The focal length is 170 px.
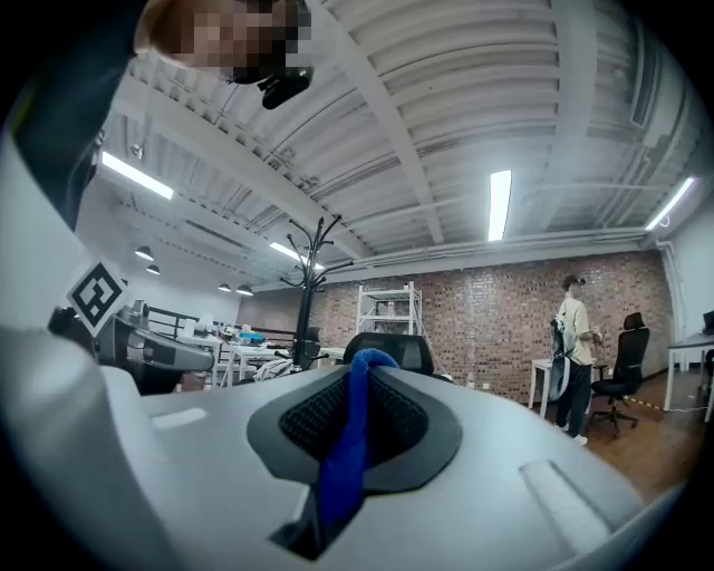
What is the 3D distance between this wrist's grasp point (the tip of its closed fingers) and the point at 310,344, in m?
1.996

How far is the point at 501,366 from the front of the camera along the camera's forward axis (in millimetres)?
2015

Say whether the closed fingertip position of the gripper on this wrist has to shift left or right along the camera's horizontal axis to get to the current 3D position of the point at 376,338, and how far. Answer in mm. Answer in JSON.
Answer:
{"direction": "right", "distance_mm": 78}

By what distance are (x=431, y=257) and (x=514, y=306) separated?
5.411 ft

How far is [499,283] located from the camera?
7.780ft

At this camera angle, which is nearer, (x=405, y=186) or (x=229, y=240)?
(x=405, y=186)

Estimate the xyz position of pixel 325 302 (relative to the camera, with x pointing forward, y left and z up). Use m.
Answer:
(4.352, 0.907, -0.563)

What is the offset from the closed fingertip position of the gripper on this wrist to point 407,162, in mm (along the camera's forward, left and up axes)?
(1314, -474, 1217)

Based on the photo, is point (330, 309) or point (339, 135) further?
point (330, 309)

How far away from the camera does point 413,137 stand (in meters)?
1.354

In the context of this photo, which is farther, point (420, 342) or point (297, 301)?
point (297, 301)

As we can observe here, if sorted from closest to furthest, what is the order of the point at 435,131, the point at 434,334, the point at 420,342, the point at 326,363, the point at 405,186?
the point at 420,342
the point at 435,131
the point at 405,186
the point at 434,334
the point at 326,363

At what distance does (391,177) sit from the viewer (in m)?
1.901

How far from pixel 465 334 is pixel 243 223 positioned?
464.8cm

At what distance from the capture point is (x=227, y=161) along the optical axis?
131.4cm

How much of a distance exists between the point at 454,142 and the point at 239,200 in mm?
3160

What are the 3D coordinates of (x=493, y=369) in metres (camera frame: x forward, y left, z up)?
(2.065, -2.099, -1.390)

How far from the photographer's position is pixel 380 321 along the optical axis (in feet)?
10.971

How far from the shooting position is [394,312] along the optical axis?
110.01 inches

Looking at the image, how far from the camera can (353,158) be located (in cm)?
168.3

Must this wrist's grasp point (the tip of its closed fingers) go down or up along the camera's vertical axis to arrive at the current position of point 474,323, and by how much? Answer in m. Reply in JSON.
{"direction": "down", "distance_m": 0.651}

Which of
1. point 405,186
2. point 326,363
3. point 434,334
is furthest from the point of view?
point 326,363

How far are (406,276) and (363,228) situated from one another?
1287 mm

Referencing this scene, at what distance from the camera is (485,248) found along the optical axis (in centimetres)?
231.6

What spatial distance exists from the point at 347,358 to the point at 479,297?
275.8 centimetres

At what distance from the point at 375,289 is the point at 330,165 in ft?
8.345

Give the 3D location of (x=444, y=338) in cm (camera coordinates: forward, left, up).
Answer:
(262.6, -144.1, -97.5)
